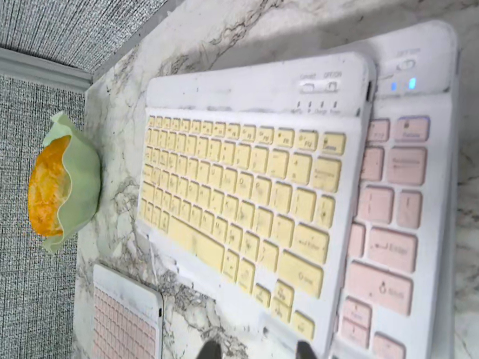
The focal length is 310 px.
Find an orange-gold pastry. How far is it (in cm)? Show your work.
Location: (49, 180)
Edge pixels: (28, 185), (70, 186)
Span in the image = sqrt((70 - 28)^2 + (186 - 185)^2) = 42 px
Actual span ≈ 6.8 cm
Depth = focal length * actual span / span in the image = 310 * 6.8 / 42 = 50.2 cm
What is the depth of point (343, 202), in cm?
14.7
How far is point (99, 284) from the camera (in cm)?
51.3
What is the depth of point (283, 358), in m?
0.21
